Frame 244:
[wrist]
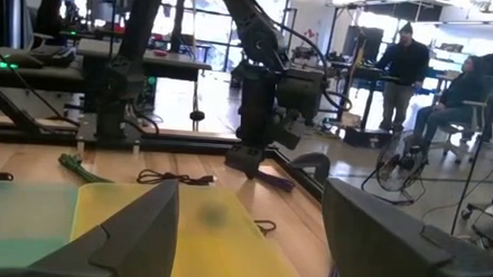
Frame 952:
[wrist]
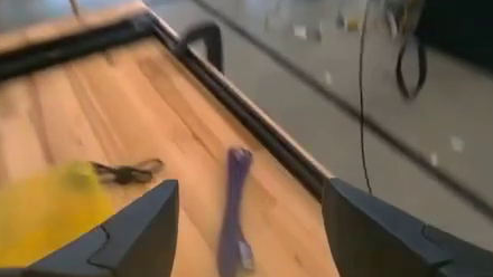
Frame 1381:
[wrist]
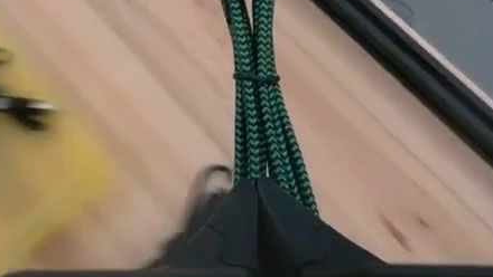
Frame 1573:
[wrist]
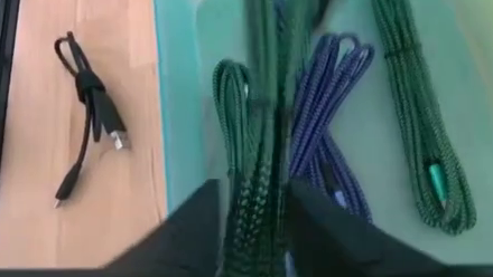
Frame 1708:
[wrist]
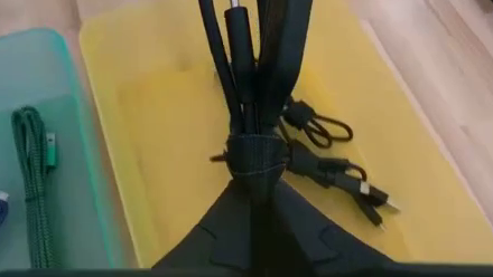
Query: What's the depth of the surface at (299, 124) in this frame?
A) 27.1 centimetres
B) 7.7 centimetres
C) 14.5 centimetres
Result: A) 27.1 centimetres
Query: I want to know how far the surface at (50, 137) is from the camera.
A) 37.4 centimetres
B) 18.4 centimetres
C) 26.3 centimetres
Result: C) 26.3 centimetres
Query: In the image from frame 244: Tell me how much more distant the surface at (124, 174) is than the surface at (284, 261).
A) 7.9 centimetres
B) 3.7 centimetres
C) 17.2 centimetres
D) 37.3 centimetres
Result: C) 17.2 centimetres
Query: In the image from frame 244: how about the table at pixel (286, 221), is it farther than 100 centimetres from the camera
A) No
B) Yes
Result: A) No
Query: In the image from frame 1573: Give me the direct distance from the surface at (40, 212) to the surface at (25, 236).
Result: 1.8 centimetres
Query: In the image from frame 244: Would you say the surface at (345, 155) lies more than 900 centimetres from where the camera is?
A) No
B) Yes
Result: A) No
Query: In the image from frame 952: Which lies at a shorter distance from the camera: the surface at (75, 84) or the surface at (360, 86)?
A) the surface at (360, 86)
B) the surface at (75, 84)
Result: B) the surface at (75, 84)
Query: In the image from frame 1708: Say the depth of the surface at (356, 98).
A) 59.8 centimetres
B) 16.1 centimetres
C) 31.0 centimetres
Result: C) 31.0 centimetres
